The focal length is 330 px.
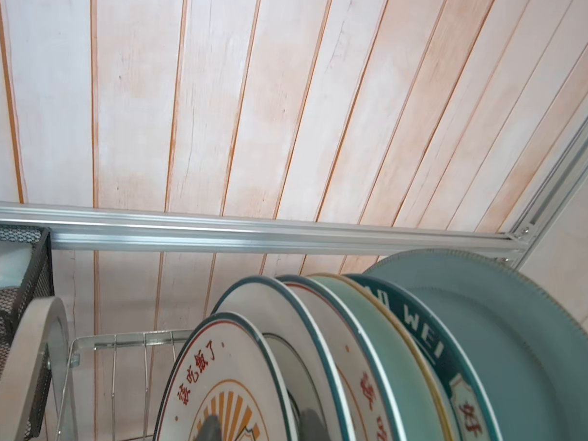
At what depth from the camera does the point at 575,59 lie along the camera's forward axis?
51.7 cm

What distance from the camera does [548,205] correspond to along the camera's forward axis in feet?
2.017

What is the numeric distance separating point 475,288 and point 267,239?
0.225 metres

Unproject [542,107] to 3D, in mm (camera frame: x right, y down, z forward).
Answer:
(363, -154, 537)

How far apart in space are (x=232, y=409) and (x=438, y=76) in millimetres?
442

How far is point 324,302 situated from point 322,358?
4.4 cm

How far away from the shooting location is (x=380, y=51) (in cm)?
39.9

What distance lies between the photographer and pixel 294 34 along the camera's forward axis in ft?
1.150

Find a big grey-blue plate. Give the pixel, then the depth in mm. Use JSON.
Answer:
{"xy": [534, 371], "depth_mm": 199}

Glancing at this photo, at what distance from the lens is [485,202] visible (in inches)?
23.39

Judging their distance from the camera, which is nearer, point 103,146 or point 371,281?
point 371,281

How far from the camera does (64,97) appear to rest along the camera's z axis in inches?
11.17

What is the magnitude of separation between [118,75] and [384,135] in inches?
12.67

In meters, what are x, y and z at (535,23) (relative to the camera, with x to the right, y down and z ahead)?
(0.302, -0.231, 0.465)

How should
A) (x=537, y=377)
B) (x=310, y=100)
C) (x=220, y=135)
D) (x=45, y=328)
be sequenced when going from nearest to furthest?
(x=45, y=328), (x=537, y=377), (x=220, y=135), (x=310, y=100)

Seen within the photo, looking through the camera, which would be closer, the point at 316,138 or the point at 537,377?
the point at 537,377

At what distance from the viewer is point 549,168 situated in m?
0.610

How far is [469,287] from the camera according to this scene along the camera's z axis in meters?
0.238
